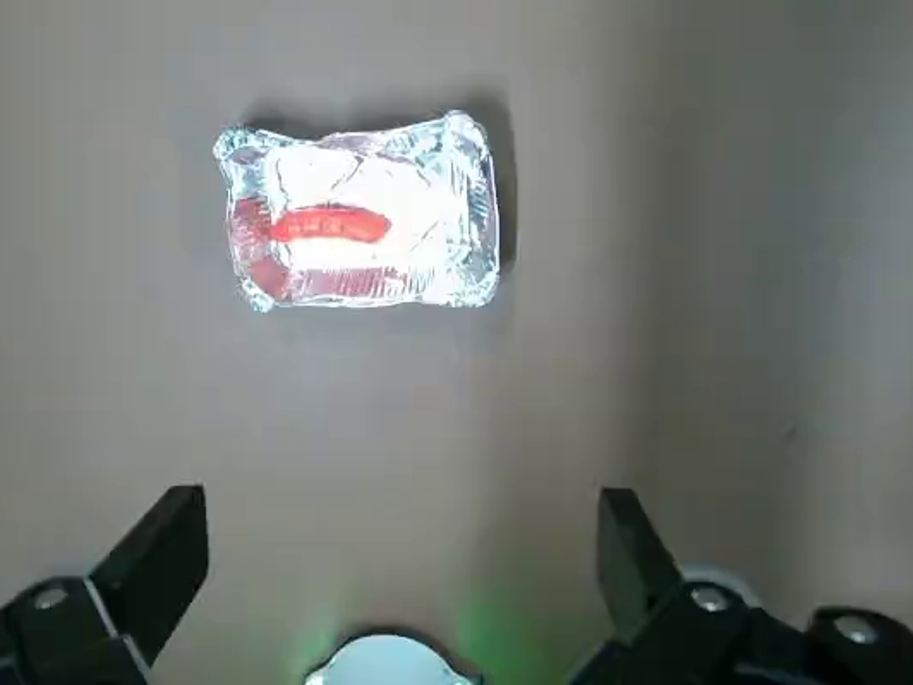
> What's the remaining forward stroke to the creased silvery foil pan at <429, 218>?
Looks like 0.426 m.
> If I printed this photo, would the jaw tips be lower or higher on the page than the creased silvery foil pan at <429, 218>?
The jaw tips are lower in the photo.
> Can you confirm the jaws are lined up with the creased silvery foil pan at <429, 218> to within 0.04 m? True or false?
false
